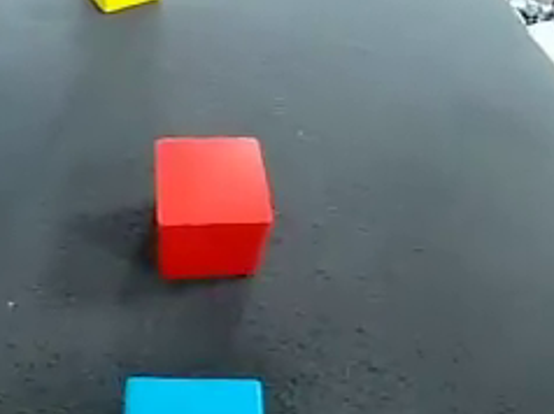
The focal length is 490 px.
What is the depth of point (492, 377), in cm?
14.1
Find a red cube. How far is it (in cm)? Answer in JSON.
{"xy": [215, 205], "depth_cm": 12.8}
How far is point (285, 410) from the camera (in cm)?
13.2
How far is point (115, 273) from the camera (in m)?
0.150
